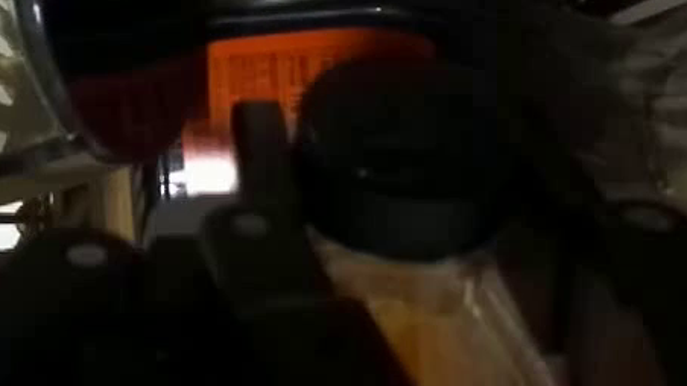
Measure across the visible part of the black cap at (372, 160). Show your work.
Actual size ≈ 2.8 cm
Edges: (295, 160), (506, 160)
Size in pixels = 506 - 295 = 211 px
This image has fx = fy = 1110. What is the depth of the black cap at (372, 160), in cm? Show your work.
Depth = focal length × actual size / size in pixels = 1110 × 2.8 / 211 = 14.7 cm
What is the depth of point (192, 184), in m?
0.260
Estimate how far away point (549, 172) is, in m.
0.143
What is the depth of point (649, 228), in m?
0.126
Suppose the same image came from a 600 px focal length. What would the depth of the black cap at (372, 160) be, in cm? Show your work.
Depth = focal length × actual size / size in pixels = 600 × 2.8 / 211 = 8.0 cm
